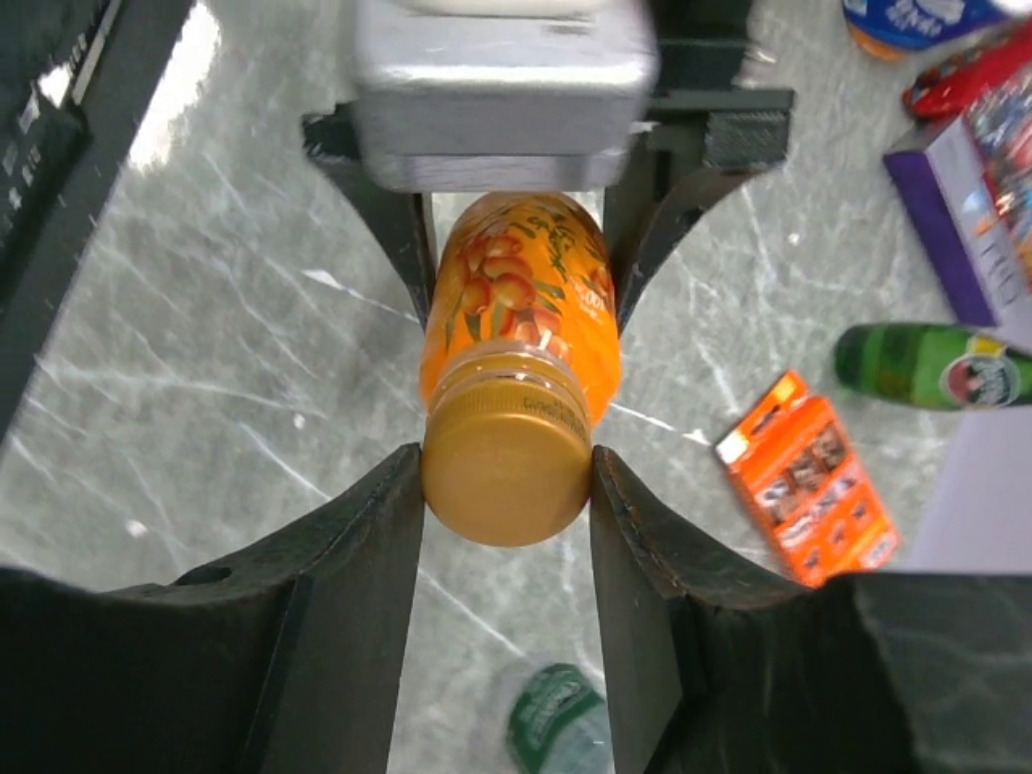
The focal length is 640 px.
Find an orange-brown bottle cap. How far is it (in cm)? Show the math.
Pixel: (507, 447)
Endpoints: (502, 546), (510, 380)
Apparent size = √((510 − 502)² + (546 − 380)²) = 166 px
Real size ≈ 3.8 cm
Distance from the camera = focal length × real size ÷ apparent size = 640 × 3.8 ÷ 166 = 14.7 cm
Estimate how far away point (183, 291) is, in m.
0.35
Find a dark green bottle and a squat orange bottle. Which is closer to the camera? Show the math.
Dark green bottle: pixel (915, 363), depth ≈ 47.2 cm
Squat orange bottle: pixel (521, 355), depth ≈ 15.1 cm
Comparison: 15.1 < 47.2
Closer to the camera: squat orange bottle
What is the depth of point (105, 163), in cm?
33.5
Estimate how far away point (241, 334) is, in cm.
36.7
